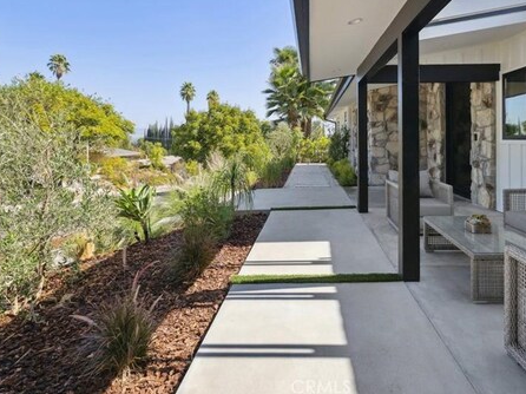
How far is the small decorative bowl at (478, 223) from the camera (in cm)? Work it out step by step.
Edges: (464, 224), (491, 224)
Real size ≈ 29.0 cm
Size in the image = 491 − 464 = 27 px
Focal length ≈ 350 px
Depth = focal length × real size / size in the image = 350 × 29.0 / 27 = 375.9 cm
